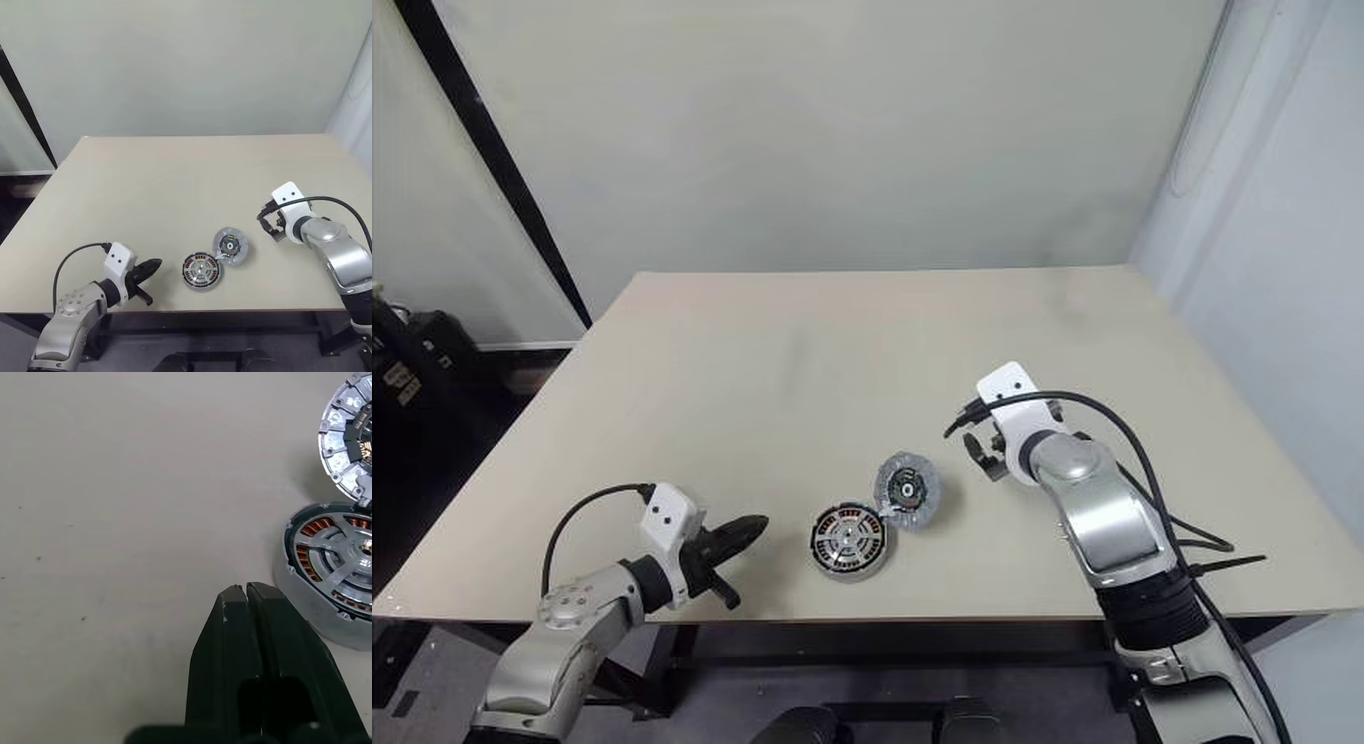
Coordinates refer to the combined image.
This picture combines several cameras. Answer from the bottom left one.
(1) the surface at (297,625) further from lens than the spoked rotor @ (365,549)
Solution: No
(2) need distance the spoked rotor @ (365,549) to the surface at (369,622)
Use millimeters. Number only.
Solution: 47
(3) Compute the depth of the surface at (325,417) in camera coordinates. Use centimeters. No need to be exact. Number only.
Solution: 19
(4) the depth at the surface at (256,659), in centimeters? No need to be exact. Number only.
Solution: 6
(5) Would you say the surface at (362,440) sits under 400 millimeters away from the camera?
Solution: Yes
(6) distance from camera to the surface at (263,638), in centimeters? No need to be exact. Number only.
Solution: 7
